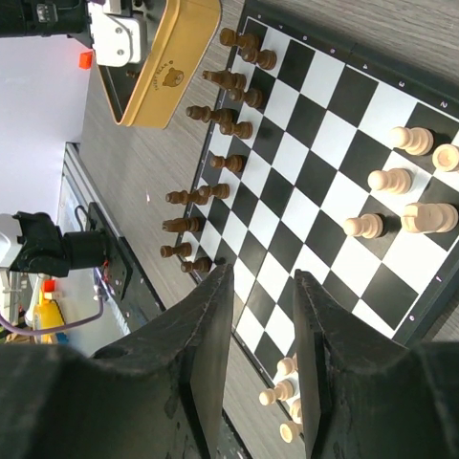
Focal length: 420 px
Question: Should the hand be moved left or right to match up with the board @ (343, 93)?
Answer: right

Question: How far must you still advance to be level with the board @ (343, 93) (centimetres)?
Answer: roughly 17.2 centimetres

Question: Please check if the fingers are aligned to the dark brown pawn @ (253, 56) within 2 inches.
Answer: yes

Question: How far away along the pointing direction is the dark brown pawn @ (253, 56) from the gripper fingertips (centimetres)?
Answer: roughly 22.9 centimetres

